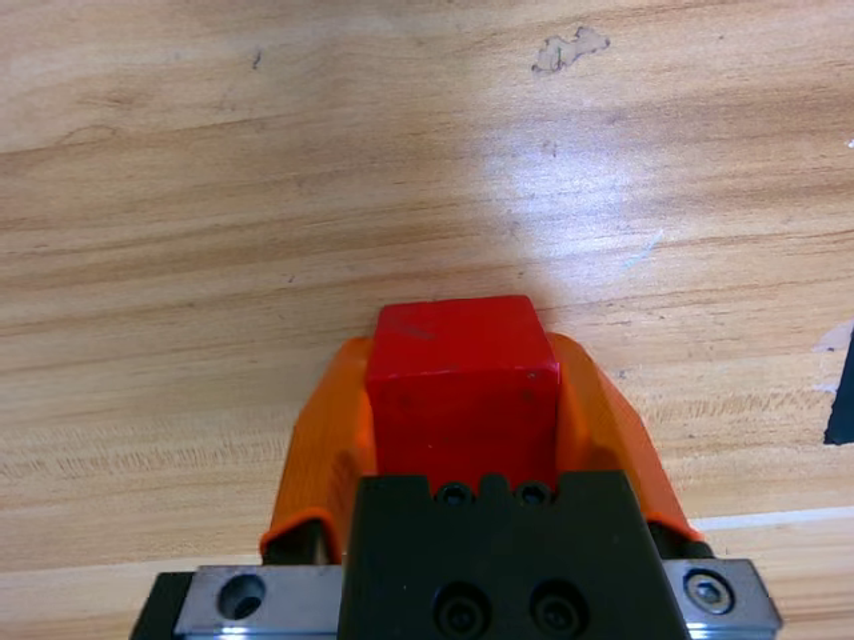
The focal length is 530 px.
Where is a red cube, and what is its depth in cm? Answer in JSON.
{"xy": [461, 387], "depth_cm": 10.9}
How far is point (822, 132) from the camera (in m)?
0.12
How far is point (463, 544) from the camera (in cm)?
7.0
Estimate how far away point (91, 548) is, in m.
0.18
